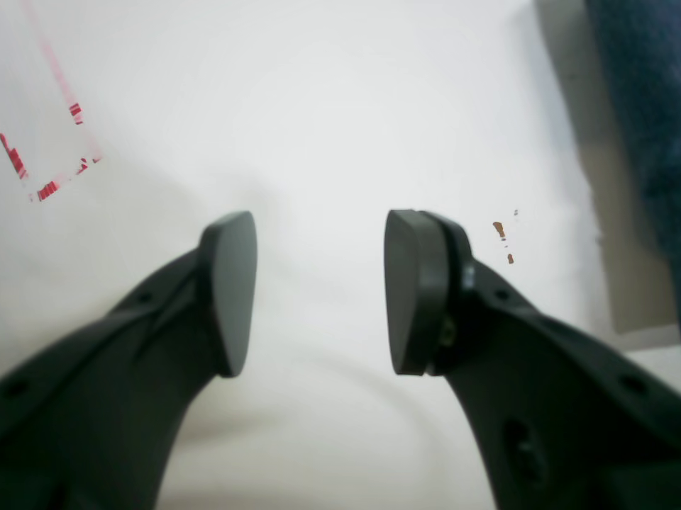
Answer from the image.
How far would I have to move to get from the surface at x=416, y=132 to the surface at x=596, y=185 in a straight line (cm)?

Around 9.1 cm

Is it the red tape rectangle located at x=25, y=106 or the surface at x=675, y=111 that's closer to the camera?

The surface at x=675, y=111

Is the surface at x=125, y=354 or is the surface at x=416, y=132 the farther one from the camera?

The surface at x=416, y=132

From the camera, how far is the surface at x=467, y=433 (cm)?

Around 22.5 cm

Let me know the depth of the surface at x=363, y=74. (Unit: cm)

Around 21.6 cm

